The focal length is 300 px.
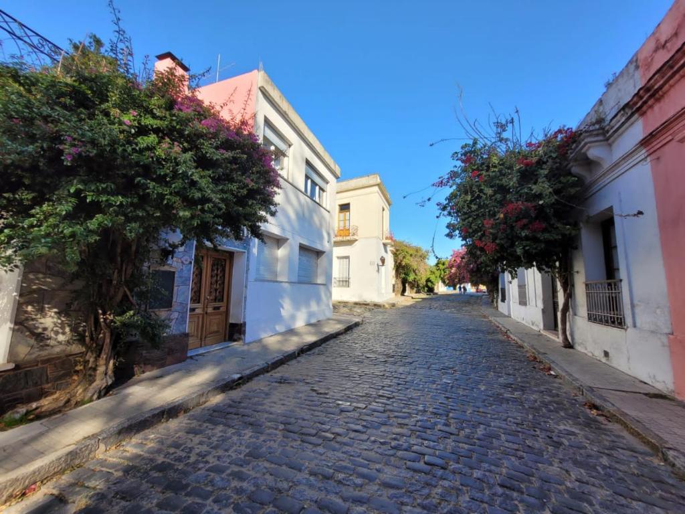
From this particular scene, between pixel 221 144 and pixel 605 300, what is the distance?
7555mm

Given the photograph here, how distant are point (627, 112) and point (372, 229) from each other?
15306 millimetres

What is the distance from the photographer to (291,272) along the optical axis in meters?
9.44

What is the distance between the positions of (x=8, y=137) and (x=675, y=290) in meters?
8.06

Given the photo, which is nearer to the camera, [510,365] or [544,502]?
[544,502]

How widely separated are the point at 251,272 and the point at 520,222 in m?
6.15

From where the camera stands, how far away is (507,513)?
2143 millimetres

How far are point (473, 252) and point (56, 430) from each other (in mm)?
8323

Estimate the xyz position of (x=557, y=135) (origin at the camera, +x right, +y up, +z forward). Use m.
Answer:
(4.60, 2.60, 6.45)

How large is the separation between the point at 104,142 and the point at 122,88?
0.80 metres

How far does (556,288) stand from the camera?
9203 millimetres

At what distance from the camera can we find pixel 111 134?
2926mm

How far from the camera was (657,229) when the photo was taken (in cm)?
460

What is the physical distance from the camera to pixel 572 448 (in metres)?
3.04

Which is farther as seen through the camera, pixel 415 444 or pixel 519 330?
pixel 519 330

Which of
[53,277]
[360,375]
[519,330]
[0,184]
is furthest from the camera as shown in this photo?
[519,330]

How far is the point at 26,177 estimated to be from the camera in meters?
3.00

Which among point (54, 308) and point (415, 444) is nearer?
point (415, 444)

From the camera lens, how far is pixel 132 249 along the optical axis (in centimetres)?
407

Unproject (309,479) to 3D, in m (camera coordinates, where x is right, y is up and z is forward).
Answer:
(-0.27, -1.84, 2.50)

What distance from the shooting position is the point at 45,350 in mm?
3850

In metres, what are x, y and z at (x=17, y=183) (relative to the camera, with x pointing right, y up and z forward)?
(-3.39, 0.77, 3.15)

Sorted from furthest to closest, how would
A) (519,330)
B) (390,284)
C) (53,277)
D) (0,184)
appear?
(390,284) → (519,330) → (53,277) → (0,184)
